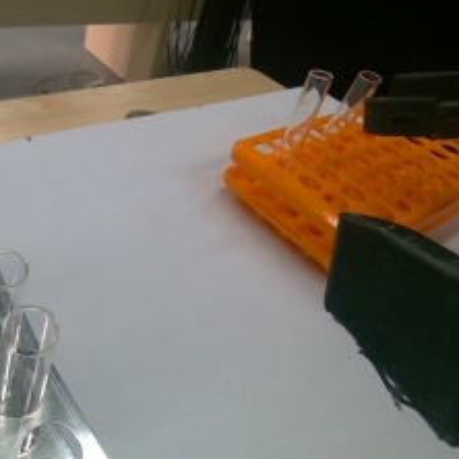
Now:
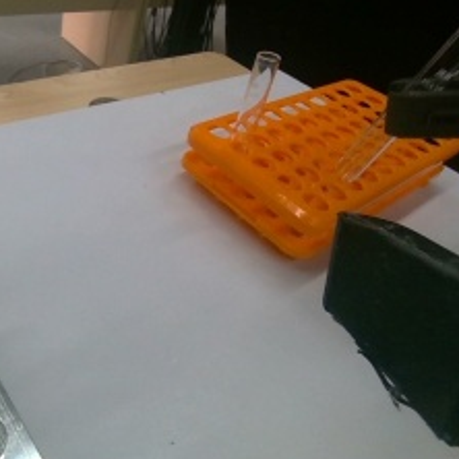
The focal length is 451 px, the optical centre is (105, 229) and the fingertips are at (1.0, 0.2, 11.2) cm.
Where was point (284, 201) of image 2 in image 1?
[330, 219]
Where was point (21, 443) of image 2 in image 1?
[96, 455]
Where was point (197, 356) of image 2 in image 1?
[243, 374]
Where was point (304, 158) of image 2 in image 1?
[350, 176]
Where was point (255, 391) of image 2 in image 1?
[302, 411]
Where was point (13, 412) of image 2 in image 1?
[86, 426]
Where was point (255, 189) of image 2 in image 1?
[300, 206]
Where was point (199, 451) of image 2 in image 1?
out of view
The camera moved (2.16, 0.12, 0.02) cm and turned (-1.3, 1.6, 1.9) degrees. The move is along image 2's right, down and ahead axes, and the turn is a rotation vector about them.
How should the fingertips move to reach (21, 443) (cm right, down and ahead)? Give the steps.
Match in image 1: (96, 455)
Lens distortion: small
With the camera's turn undone = (96, 455) rotated by (1.3, -1.6, -1.9) degrees = (91, 443)
Disparity in x = 91 - 21 = 70 px
Pixels from centre = 91 - 105 = -14 px
Depth = (focal length · move right - pixels from centre · move ahead) / disparity = (451 · 2.16 - (-14) · 0.02) / 70 = (974.16 - (-0.28)) / 70 = 974.44 / 70 = 13.9 cm
Right of the camera = (x - centre x) · depth / focal length = (21 - 105) · 13.9 / 451 = -2.6 cm
Down from the camera = (y - centre y) · depth / focal length = (443 - 229) · 13.9 / 451 = 6.6 cm
From the fingertips = (right, down, depth) - fingertips = (-2.6, 6.6, 13.9) - (1.0, 0.2, 11.2) = (-3.6, 6.4, 2.7) cm
If I closed now, would that point be between the fingertips? no
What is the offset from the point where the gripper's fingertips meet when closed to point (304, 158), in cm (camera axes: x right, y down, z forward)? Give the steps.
Match in image 1: (350, 176)
Lens distortion: small
With the camera's turn undone = (350, 176) rotated by (1.3, -1.6, -1.9) degrees = (333, 159)
Disparity in x = 333 - 304 = 29 px
Pixels from centre = 333 - 105 = 228 px
Depth = (focal length · move right - pixels from centre · move ahead) / disparity = (451 · 2.16 - 228 · 0.02) / 29 = (974.16 - 4.56) / 29 = 969.6 / 29 = 33.4 cm
Right of the camera ≈ 14.9 cm
Down from the camera ≈ -5.3 cm
From the fingertips = (right, down, depth) - fingertips = (14.9, -5.3, 33.4) - (1.0, 0.2, 11.2) = (13.9, -5.5, 22.2) cm
If I closed now, would that point be between the fingertips? no
